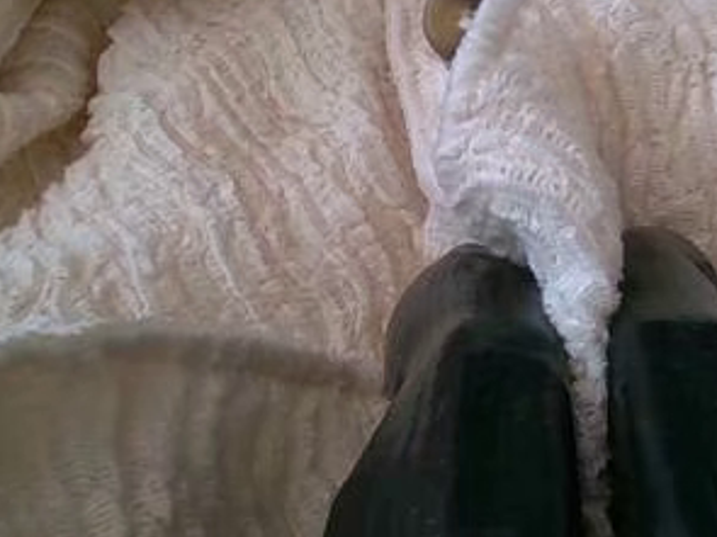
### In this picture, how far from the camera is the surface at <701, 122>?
9.1cm

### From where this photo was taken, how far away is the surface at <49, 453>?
7.7cm

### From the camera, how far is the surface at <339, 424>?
9.2cm

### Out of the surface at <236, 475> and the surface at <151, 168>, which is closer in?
the surface at <236, 475>

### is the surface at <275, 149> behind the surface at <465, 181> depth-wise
yes

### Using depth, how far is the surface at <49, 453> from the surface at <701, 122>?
6.3cm

